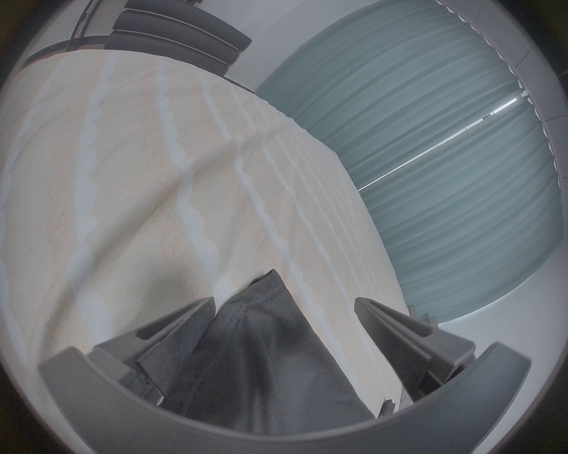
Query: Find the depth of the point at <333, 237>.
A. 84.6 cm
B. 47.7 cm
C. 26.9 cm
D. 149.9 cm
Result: C
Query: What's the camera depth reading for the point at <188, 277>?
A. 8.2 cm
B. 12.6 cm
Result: A
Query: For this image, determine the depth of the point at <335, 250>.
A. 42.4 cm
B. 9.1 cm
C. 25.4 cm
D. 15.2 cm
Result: C
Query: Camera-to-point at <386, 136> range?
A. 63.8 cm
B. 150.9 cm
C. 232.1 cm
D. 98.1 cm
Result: D
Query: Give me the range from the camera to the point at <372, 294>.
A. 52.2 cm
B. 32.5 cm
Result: B
